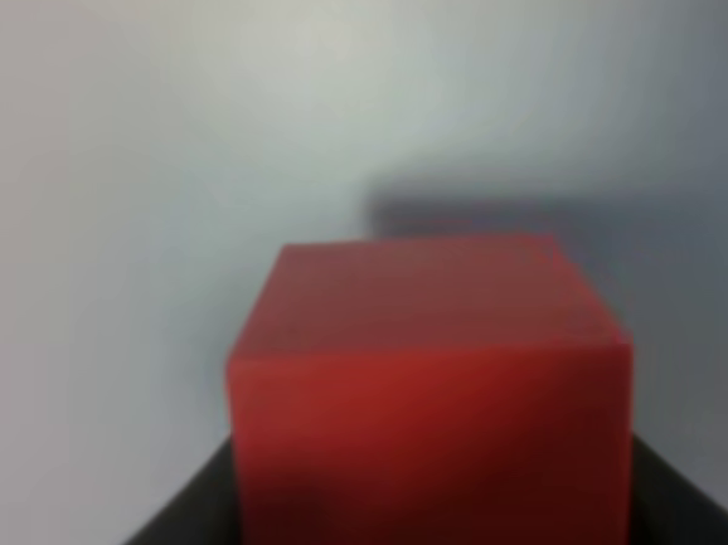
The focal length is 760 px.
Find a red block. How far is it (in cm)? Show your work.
Position in the image: (430, 382)
Edge pixels: (228, 389), (631, 389)
Size in the image = 631 - 228 = 403 px
Physical size: about 4.7 cm
Distance = focal length * physical size / size in the image = 760 * 4.7 / 403 = 8.9 cm
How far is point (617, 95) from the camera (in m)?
0.136
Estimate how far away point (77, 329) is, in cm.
16.0
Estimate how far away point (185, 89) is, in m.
0.142
